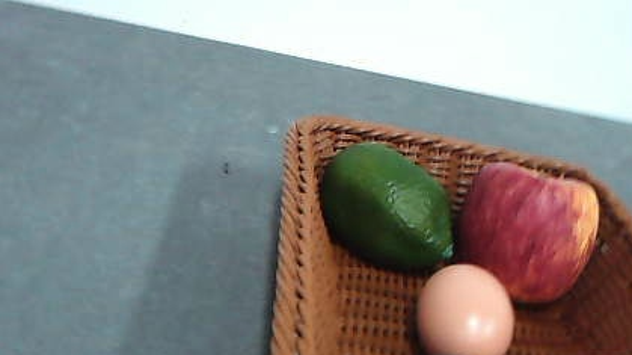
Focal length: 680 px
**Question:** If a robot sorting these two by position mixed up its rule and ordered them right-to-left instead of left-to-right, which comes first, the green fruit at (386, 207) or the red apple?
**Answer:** The red apple

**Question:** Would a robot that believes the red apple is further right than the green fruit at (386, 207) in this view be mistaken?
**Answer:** No

